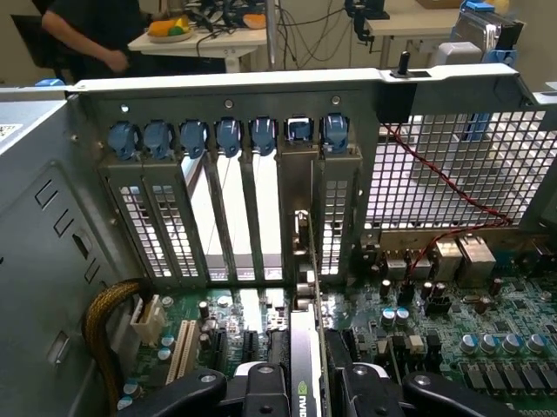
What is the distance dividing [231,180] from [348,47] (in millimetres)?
2149

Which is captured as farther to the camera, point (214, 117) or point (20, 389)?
point (214, 117)

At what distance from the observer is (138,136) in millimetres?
200

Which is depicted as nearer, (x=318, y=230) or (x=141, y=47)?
(x=318, y=230)

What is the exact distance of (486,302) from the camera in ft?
0.749

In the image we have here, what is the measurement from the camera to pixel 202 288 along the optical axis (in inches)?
10.30

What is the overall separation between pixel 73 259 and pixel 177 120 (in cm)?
9.3

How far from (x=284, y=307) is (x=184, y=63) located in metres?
1.849

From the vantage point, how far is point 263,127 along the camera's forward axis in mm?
189

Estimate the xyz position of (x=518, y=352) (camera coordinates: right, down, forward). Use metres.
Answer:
(0.149, 0.087, 0.210)

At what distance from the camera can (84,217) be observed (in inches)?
7.30

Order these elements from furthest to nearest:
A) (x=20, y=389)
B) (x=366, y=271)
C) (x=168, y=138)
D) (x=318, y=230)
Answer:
(x=366, y=271) > (x=318, y=230) > (x=168, y=138) > (x=20, y=389)

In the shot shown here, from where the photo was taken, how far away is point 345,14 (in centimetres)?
207.8

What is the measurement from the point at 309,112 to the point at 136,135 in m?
0.100

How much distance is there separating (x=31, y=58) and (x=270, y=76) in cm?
402.4

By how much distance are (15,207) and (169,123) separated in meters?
0.086

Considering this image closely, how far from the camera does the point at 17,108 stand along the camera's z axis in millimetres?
166

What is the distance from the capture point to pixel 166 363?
21.2cm

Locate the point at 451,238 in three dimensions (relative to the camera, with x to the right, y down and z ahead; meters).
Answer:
(0.127, 0.019, 0.249)

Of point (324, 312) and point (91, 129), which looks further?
point (324, 312)

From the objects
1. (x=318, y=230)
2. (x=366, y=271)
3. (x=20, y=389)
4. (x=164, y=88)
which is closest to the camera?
(x=20, y=389)

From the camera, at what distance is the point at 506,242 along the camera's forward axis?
0.833 feet

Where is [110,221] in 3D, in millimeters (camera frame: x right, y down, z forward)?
(-104, 5, 212)
